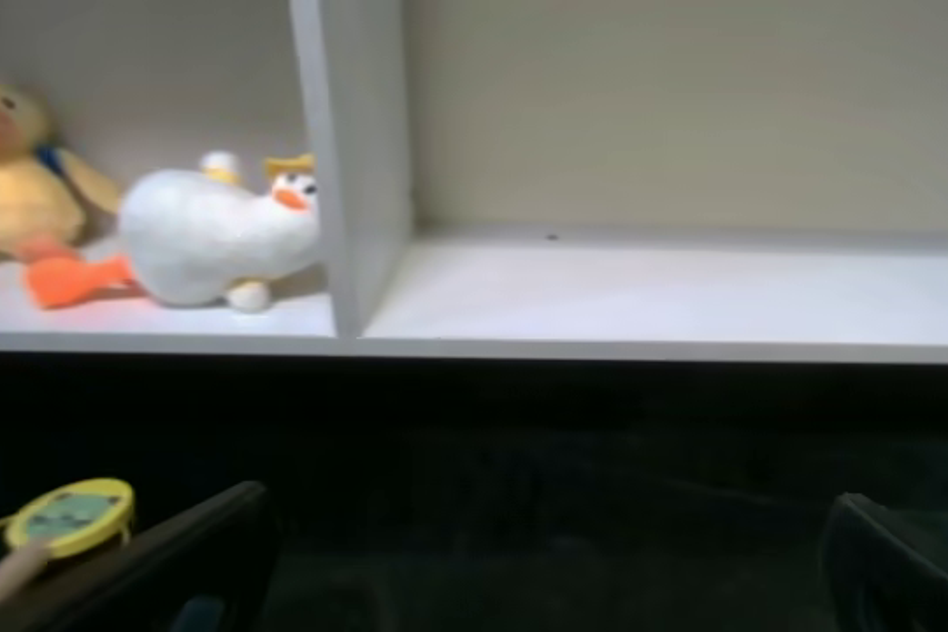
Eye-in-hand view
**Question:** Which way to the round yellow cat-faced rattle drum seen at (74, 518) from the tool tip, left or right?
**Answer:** Left

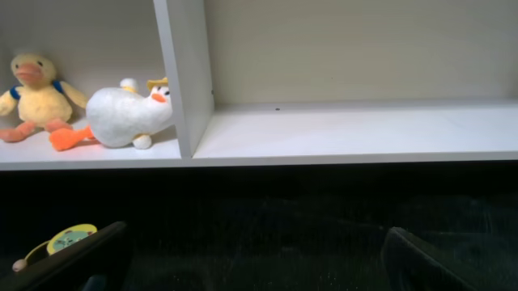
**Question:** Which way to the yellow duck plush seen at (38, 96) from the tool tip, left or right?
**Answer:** Left

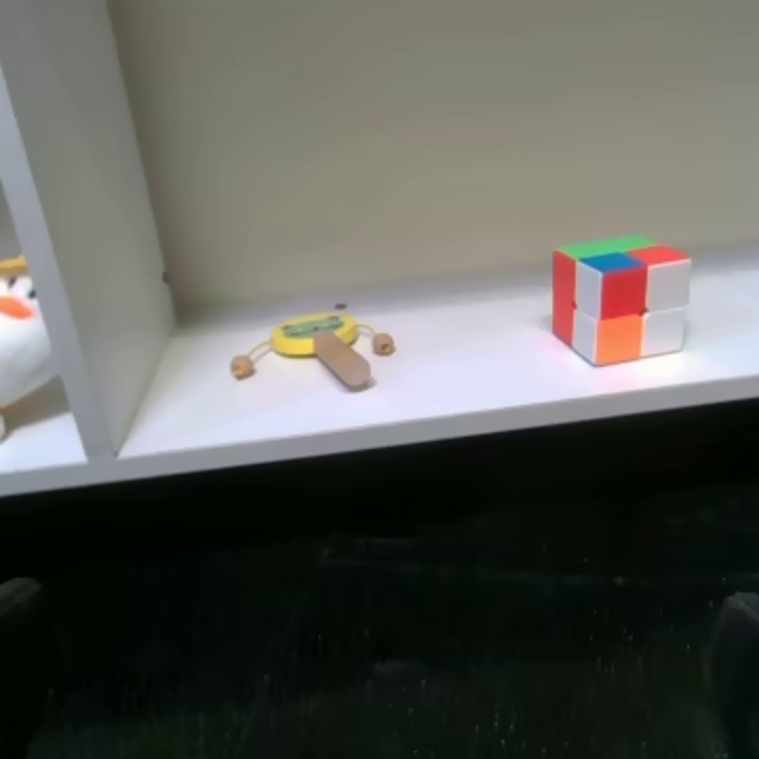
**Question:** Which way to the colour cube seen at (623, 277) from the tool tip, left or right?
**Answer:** Right

